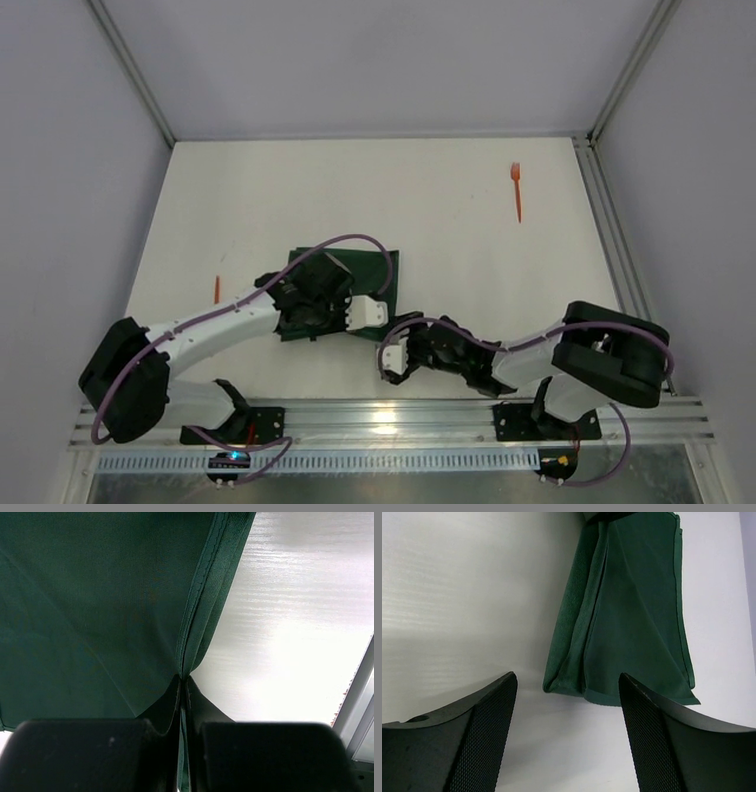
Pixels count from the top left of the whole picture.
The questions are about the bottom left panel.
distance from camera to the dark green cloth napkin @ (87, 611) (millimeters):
172
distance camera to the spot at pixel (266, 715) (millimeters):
205
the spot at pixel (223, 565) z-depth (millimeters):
123
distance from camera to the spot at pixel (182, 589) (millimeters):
154
